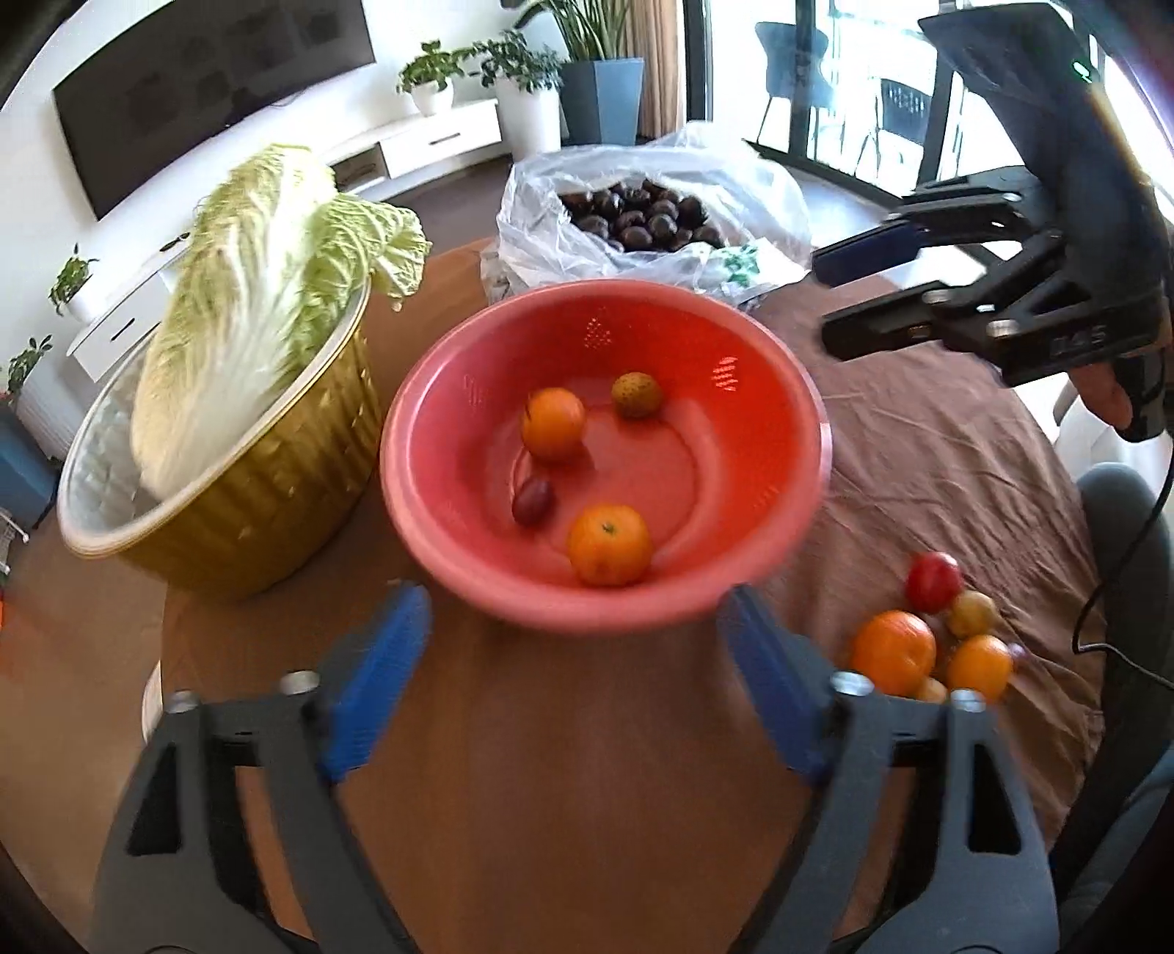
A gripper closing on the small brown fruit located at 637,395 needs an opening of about 2.9 centimetres.
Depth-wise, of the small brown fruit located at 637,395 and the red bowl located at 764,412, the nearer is the red bowl.
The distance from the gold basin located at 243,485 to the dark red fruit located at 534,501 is 13.6 centimetres.
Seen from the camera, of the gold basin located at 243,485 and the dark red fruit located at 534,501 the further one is the dark red fruit.
